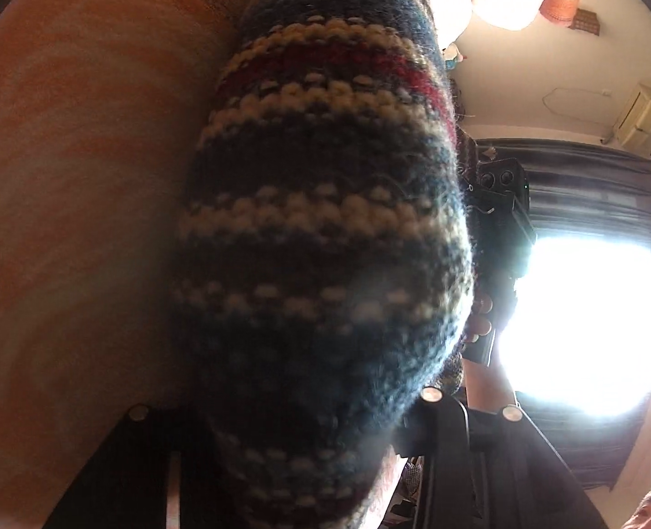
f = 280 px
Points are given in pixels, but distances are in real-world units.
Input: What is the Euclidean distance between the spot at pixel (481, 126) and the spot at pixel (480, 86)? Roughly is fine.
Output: A string stretched from the spot at pixel (481, 126) to the spot at pixel (480, 86) would measure 0.6 m.
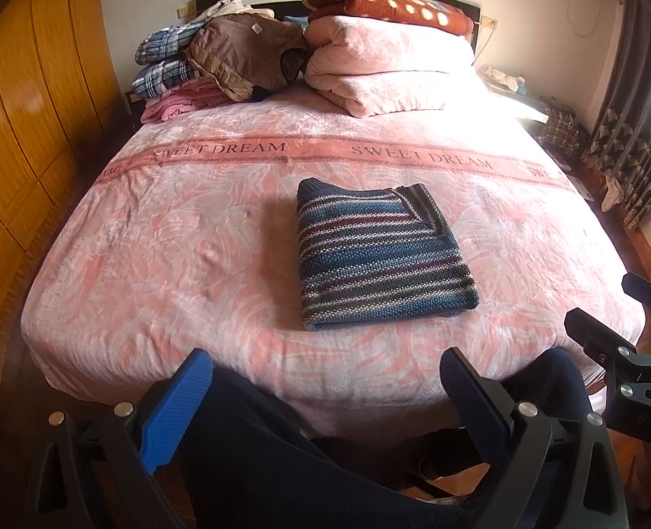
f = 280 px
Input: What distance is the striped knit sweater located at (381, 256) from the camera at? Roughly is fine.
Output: The distance between the lens and the striped knit sweater located at (381, 256) is 0.4 m.
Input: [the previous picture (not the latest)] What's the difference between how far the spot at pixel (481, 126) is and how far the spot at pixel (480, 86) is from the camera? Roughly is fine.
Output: The range offset of the spot at pixel (481, 126) beyond the spot at pixel (480, 86) is 0.5 m.
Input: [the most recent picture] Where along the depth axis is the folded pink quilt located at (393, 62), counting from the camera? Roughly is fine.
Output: The folded pink quilt located at (393, 62) sits 0.7 m from the camera.
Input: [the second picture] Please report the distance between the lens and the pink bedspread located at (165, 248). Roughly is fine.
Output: The pink bedspread located at (165, 248) sits 0.5 m from the camera.
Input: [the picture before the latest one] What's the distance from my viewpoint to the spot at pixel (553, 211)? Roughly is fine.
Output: The estimated depth of the spot at pixel (553, 211) from the camera is 1.8 m.
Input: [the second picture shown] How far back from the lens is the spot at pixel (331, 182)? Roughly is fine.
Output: Relative to the camera, the spot at pixel (331, 182) sits at a depth of 0.6 m.
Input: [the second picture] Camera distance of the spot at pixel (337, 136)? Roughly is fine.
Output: The range from the camera to the spot at pixel (337, 136) is 0.7 m.
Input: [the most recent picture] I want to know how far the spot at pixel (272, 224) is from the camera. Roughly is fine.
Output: The distance between the camera and the spot at pixel (272, 224) comes out to 0.5 m.
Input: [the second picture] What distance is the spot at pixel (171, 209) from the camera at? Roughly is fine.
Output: From the lens, the spot at pixel (171, 209) is about 0.5 m away.
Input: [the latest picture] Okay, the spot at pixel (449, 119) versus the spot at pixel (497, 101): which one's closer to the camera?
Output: Of the spot at pixel (449, 119) and the spot at pixel (497, 101), nearest the camera position is the spot at pixel (449, 119).
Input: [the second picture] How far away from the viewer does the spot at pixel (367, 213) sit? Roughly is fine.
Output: Relative to the camera, the spot at pixel (367, 213) sits at a depth of 0.4 m.
